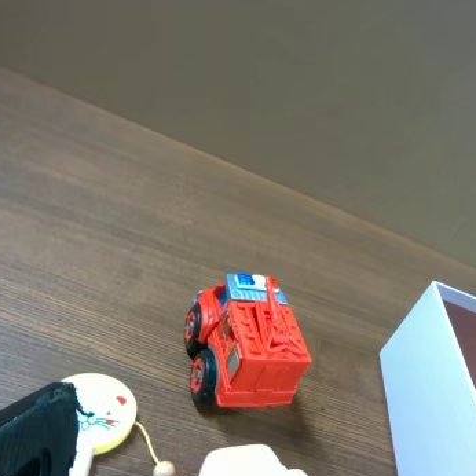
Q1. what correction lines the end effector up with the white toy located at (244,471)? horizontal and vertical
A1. Left 2.5 cm / down 12.4 cm.

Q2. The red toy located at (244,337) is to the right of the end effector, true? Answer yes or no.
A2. No.

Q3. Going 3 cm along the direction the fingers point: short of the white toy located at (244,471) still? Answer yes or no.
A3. Yes.

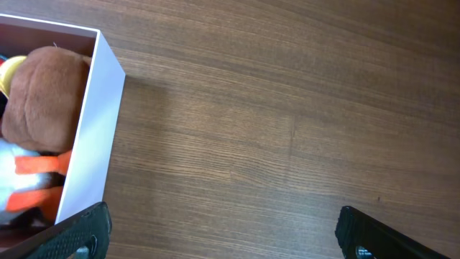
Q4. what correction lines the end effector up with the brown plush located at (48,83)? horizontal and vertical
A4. Left 15.8 cm / up 2.3 cm.

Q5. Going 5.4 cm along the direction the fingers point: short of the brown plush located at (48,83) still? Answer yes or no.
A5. Yes.

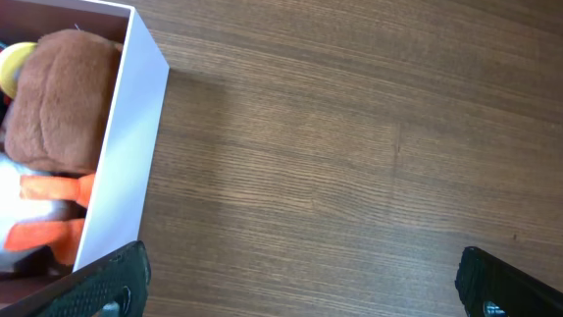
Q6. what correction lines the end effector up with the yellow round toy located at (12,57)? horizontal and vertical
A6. Left 22.4 cm / up 3.0 cm.

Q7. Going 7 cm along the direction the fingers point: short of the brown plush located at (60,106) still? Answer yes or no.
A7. Yes.

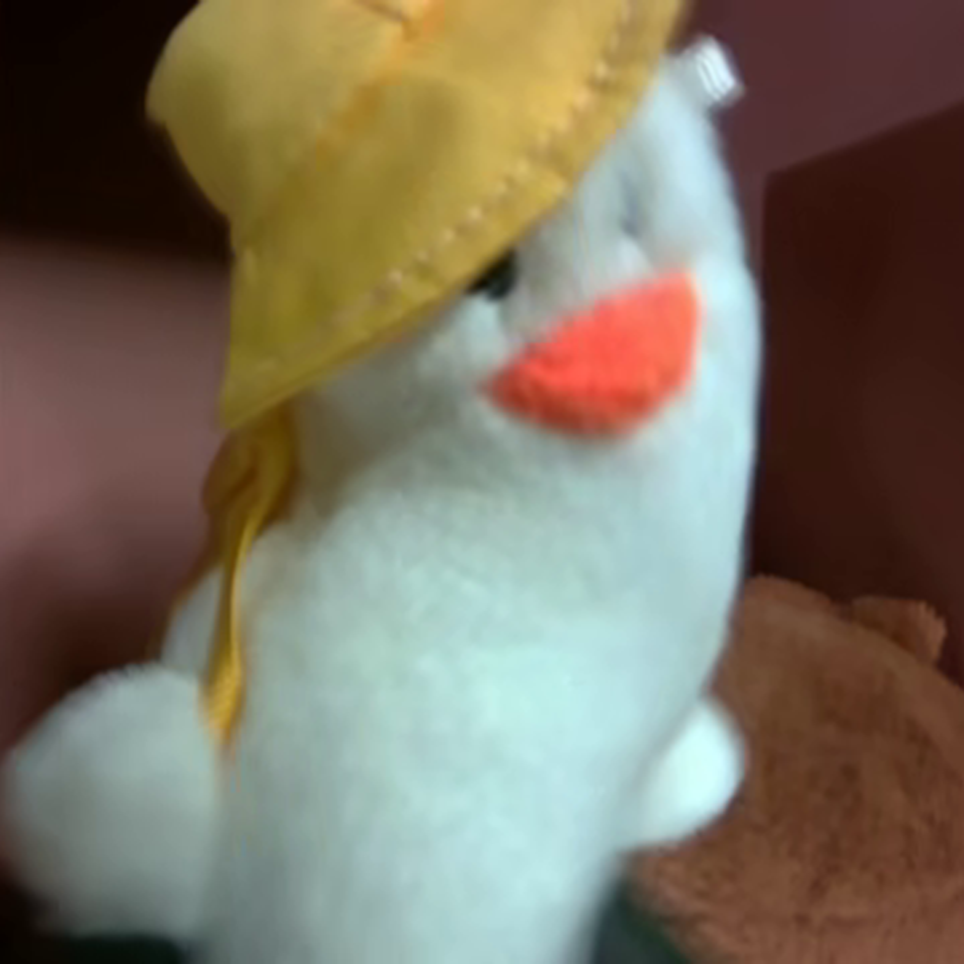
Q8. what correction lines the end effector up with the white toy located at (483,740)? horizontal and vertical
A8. Right 0.7 cm / up 2.7 cm.

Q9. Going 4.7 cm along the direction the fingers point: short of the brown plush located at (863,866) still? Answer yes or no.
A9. No.

